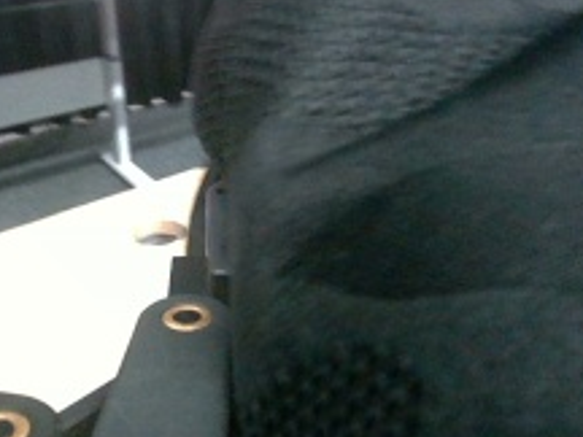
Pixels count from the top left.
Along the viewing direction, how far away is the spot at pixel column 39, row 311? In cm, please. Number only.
42.0
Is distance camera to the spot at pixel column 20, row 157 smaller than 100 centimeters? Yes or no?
No.
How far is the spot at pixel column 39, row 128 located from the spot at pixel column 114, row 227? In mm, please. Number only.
1898
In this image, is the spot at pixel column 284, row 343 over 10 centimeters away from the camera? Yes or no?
No.
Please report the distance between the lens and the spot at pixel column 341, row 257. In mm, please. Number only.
62
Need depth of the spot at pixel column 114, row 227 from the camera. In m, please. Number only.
0.528
